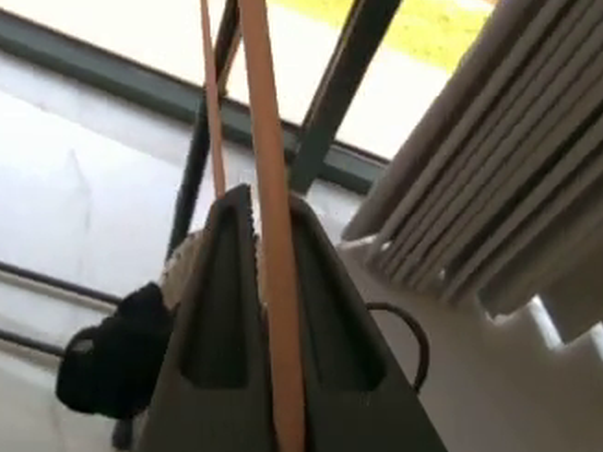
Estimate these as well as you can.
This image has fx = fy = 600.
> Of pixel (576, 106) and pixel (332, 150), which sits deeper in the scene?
Pixel (332, 150).
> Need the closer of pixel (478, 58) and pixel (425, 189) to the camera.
Pretty sure it's pixel (478, 58).
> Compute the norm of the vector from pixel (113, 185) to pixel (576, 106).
approx 0.87m
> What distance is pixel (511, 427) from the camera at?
Approximately 1.30m.
